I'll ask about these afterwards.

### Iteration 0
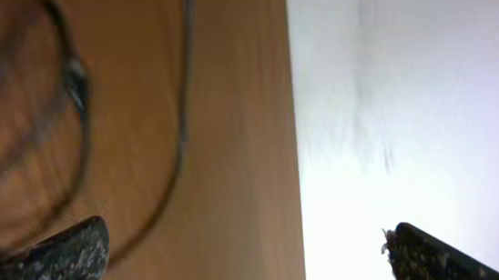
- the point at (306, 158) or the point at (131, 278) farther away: the point at (306, 158)
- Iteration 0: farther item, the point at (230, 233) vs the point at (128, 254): the point at (230, 233)

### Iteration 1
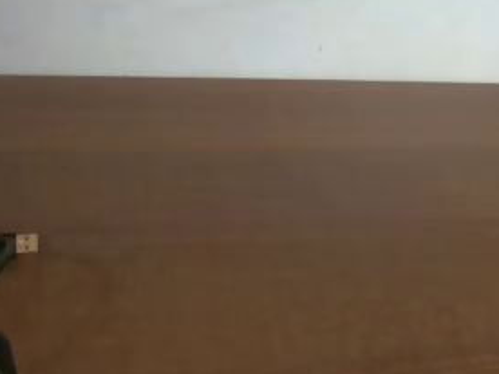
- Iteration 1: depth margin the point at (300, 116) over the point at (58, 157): 8 cm
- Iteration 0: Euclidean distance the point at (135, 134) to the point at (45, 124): 8 cm
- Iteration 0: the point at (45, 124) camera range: 24 cm
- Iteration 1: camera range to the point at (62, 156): 48 cm
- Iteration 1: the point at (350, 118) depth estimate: 55 cm
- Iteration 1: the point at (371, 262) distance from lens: 38 cm
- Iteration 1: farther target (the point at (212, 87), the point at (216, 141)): the point at (212, 87)
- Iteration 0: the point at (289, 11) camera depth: 50 cm
